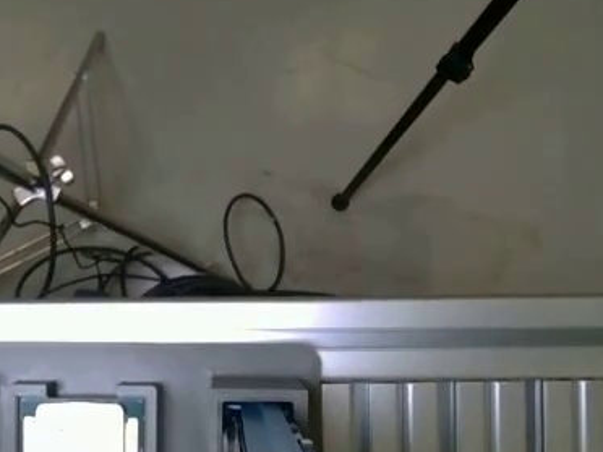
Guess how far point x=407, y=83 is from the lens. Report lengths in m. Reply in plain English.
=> The camera sees point x=407, y=83 at a depth of 1.22 metres.
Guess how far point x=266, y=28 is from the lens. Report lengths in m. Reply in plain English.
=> The camera sees point x=266, y=28 at a depth of 1.20 metres.
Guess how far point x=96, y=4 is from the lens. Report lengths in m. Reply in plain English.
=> The camera sees point x=96, y=4 at a depth of 1.18 metres.
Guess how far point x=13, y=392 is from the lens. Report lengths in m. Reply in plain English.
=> The camera sees point x=13, y=392 at a depth of 0.26 metres.
